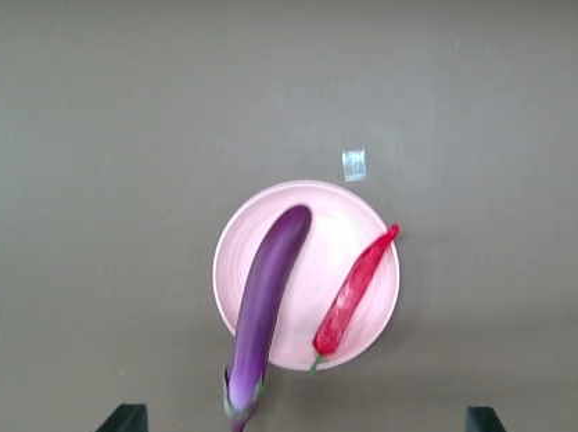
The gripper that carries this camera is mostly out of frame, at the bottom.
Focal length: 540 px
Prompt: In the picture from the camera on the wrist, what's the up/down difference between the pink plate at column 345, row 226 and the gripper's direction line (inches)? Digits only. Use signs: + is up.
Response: 0.6

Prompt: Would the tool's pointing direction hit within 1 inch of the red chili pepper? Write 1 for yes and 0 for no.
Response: 0

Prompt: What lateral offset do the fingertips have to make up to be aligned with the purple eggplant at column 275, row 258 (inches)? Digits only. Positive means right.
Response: -2.3

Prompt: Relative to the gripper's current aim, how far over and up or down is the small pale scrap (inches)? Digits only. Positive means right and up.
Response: [0.9, 3.5]

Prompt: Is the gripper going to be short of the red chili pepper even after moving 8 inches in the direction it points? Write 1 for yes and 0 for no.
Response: 1

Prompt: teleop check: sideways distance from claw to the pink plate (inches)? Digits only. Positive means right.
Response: 0.5

